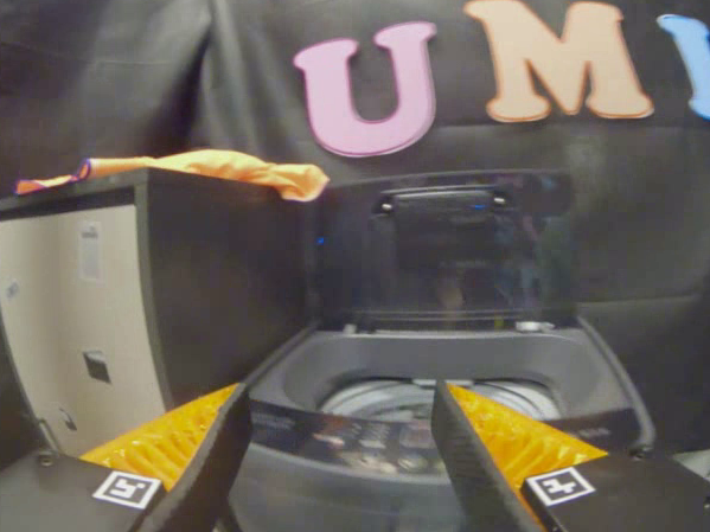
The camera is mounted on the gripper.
how far is it the washing machine @ (437, 354) to the cabinet @ (142, 303)
[cm] Round it. Leave out the unit. Answer: 35
Estimate the distance between the camera and the washing machine @ (437, 354). [cm] Round it. Leave out the unit. Answer: 48
From this vantage point, how far off is the orange garment @ (224, 167), in cm? Round it. Leave out the unit. Answer: 39
